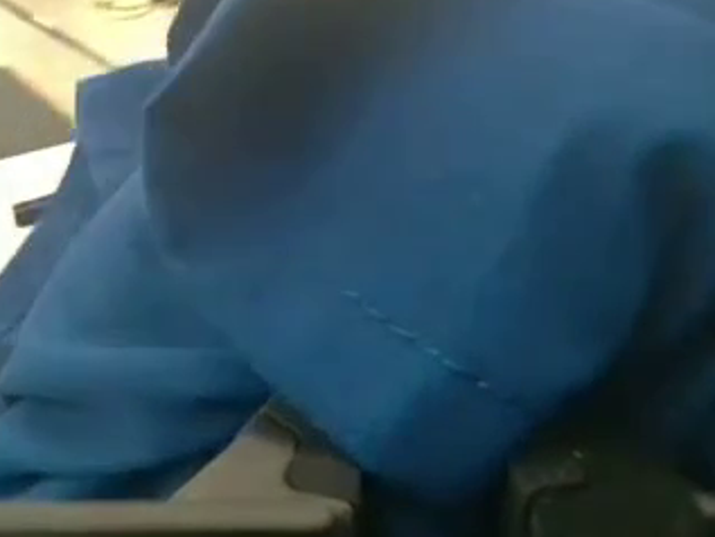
Prompt: Pixel (519, 395) — depth? Give it in centimetres.
Response: Approximately 7.4 centimetres.

Prompt: So how far away from us is pixel (574, 504) in this picture? Give it in centimetres.
Response: It's roughly 6.1 centimetres from the lens.

Prompt: how far away is pixel (271, 418) from the camera in this shot
Give it in centimetres.
Response: Pixel (271, 418) sits about 7.5 centimetres away.

Prompt: From the camera, how far is pixel (598, 238)? Give it in centimetres.
Response: The depth is 7.6 centimetres.

Prompt: dist pixel (479, 461) to pixel (574, 504)? Give it in centimetres.
Response: That's roughly 1.1 centimetres.

Prompt: From the camera, how far is pixel (420, 402)? Give it in centimetres.
Response: About 7.3 centimetres.

